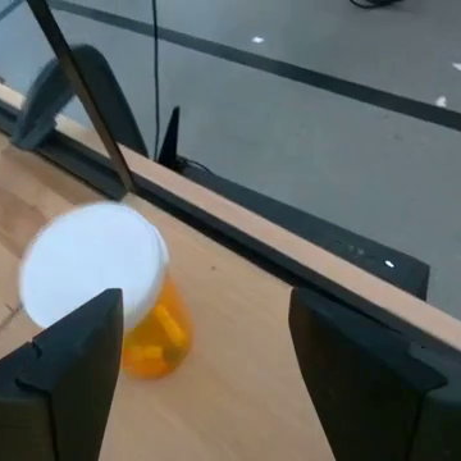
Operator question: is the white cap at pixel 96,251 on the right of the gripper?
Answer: No
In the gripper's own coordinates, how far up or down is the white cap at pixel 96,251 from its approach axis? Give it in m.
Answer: Up: 0.005m
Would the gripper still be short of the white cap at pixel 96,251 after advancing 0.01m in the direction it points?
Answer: Yes
